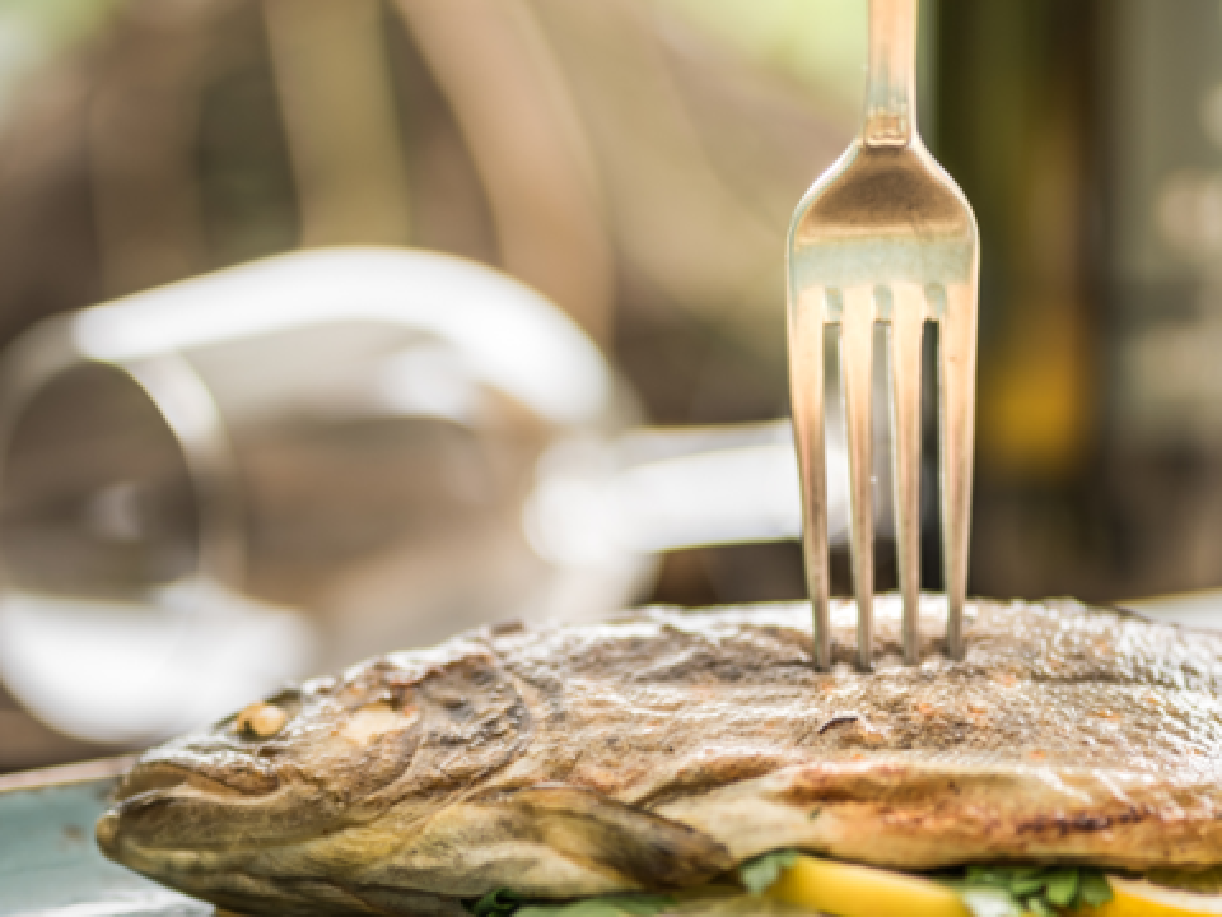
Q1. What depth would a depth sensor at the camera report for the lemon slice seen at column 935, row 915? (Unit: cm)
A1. 29.1 cm.

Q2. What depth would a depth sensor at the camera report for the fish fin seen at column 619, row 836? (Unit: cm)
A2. 30.3 cm.

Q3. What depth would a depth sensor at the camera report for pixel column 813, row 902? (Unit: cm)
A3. 29.7 cm.

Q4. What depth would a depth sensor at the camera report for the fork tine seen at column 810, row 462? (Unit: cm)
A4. 31.5 cm.

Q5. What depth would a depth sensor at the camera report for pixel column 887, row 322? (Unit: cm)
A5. 31.6 cm.

